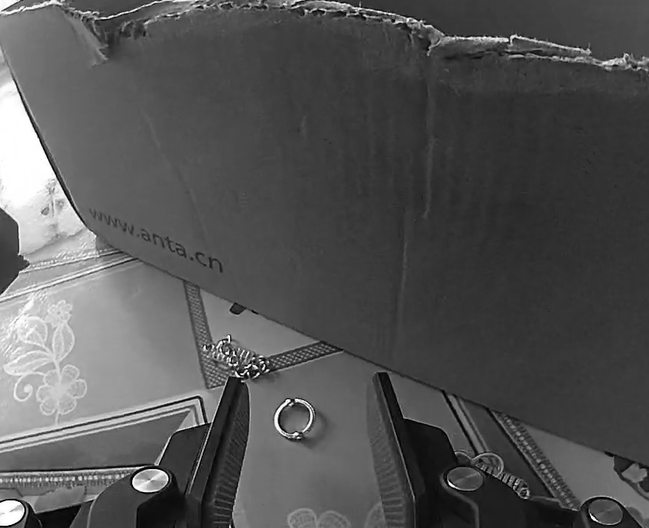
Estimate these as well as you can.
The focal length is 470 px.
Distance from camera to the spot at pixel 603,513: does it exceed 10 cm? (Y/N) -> N.
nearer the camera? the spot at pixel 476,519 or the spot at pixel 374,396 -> The spot at pixel 476,519.
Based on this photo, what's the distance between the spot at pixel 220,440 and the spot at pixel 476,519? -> 5.3 cm.
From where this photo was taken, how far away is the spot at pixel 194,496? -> 7.4 cm.
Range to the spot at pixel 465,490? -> 7.3 cm.
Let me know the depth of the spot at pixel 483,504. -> 7.0 cm.
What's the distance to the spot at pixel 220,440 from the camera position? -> 9.1 cm.
